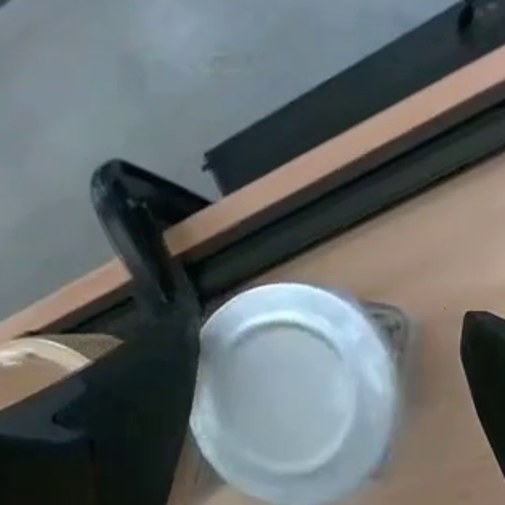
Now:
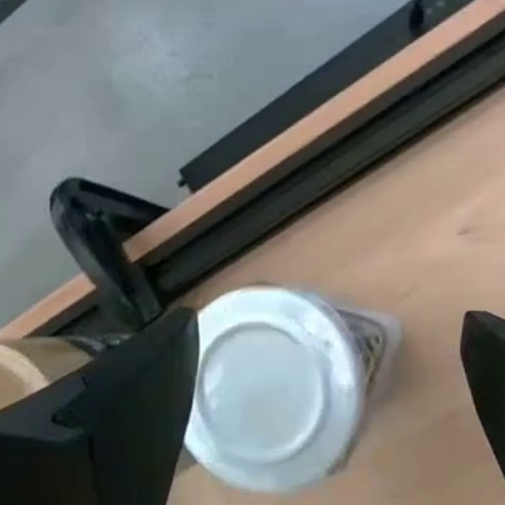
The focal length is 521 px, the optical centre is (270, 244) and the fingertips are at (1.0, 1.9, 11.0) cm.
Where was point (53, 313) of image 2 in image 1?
[81, 302]
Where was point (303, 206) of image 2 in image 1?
[362, 216]
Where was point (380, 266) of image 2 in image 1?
[443, 285]
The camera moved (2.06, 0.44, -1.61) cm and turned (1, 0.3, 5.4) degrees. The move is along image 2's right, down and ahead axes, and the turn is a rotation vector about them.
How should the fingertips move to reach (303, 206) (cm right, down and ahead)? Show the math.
Match in image 1: (362, 216)
Lens distortion: small
Without the rotation = (362, 216) rotated by (-1, -0.3, -5.4) degrees = (357, 217)
Disparity in x = 357 − 303 = 54 px
Pixels from centre = 357 − 270 = 87 px
Depth = (focal length × move right − pixels from centre × move ahead) ÷ disparity = (521 × 2.06 − 87 × (-1.61)) ÷ 54 = (1073.26 − (-140.07)) ÷ 54 = 1213.33 ÷ 54 = 22.5 cm
Right of the camera = (x − centre x) × depth ÷ focal length = (303 − 270) × 22.5 ÷ 521 = 1.4 cm
Down from the camera = (y − centre y) × depth ÷ focal length = (206 − 244) × 22.5 ÷ 521 = -1.6 cm
Offset = (right, down, depth) − fingertips = (1.4, -1.6, 22.5) − (1.0, 1.9, 11.0) = (0.4, -3.5, 11.5) cm
Would closing now pinch that exact spot? no
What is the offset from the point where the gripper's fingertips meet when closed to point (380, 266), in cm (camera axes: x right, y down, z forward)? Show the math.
Match in image 1: (443, 285)
Lens distortion: small
Without the rotation = (443, 285) rotated by (-1, -0.3, -5.4) degrees = (444, 278)
Disparity in x = 444 − 380 = 64 px
Pixels from centre = 444 − 270 = 174 px
Depth = (focal length × move right − pixels from centre × move ahead) ÷ disparity = (521 × 2.06 − 174 × (-1.61)) ÷ 64 = (1073.26 − (-280.14)) ÷ 64 = 1353.4 ÷ 64 = 21.1 cm
Right of the camera = (x − centre x) × depth ÷ focal length = (380 − 270) × 21.1 ÷ 521 = 4.5 cm
Down from the camera = (y − centre y) × depth ÷ focal length = (266 − 244) × 21.1 ÷ 521 = 0.9 cm
Offset = (right, down, depth) − fingertips = (4.5, 0.9, 21.1) − (1.0, 1.9, 11.0) = (3.5, -1.0, 10.1) cm
Would closing now pinch that exact spot? no
